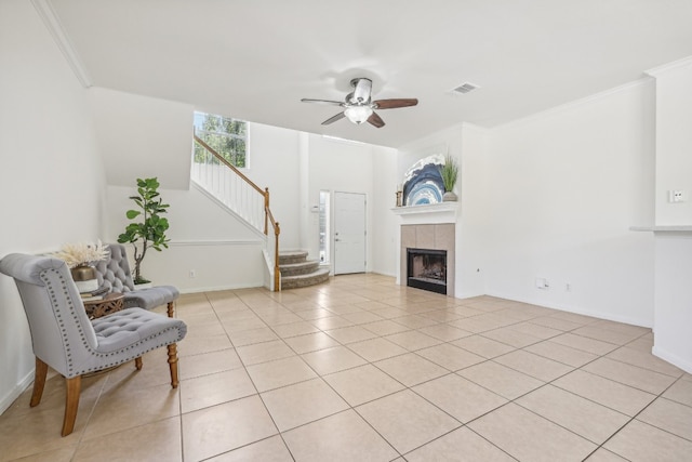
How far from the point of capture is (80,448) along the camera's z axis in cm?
159

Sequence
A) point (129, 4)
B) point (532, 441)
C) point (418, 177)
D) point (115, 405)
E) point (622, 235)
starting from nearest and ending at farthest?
point (532, 441) → point (115, 405) → point (129, 4) → point (622, 235) → point (418, 177)

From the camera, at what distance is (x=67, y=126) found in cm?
309

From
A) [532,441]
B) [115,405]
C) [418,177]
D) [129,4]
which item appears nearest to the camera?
[532,441]

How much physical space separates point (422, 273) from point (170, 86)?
206 inches

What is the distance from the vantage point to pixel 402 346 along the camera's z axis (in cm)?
300

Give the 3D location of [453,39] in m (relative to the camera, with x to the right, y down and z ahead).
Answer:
(1.01, -1.80, 2.81)

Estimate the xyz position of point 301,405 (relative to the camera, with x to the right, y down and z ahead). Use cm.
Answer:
(-30, 116, 199)

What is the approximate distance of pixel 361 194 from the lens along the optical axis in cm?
812

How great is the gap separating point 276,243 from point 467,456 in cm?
476

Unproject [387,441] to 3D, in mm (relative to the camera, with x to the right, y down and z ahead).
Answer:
(229, 1161, 1647)

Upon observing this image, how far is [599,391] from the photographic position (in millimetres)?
2180

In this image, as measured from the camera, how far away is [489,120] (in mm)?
4930

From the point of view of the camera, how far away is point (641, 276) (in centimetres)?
358

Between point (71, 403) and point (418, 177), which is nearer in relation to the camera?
point (71, 403)

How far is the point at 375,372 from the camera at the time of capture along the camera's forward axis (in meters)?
2.45

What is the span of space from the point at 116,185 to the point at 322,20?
4609mm

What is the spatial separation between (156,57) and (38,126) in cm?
130

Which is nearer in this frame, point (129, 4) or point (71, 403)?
point (71, 403)

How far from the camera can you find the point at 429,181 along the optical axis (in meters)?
5.70

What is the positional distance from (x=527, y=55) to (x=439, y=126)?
7.06 feet

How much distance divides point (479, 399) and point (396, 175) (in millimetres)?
5728

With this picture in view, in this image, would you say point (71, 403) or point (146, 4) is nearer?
point (71, 403)
